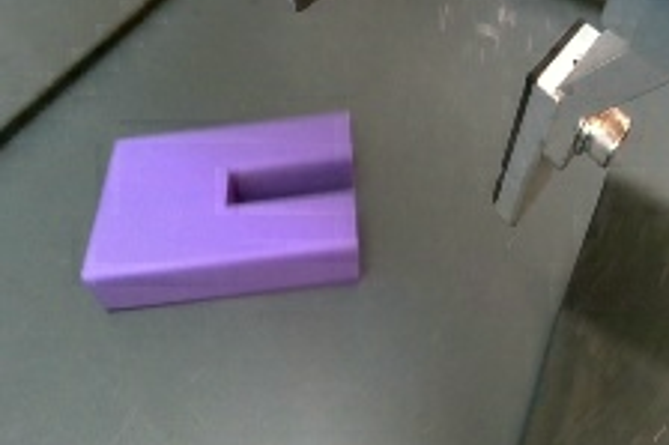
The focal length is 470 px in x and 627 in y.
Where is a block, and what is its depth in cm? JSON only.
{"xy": [231, 213], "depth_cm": 17.8}
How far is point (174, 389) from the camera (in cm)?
16.7
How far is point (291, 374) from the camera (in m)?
0.168
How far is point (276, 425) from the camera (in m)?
0.160
